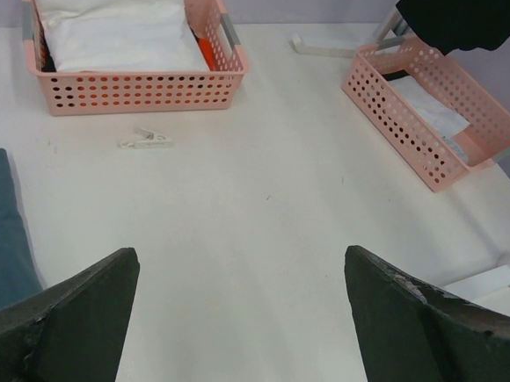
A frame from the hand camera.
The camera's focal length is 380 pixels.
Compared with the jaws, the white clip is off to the left.
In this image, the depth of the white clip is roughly 540 mm.
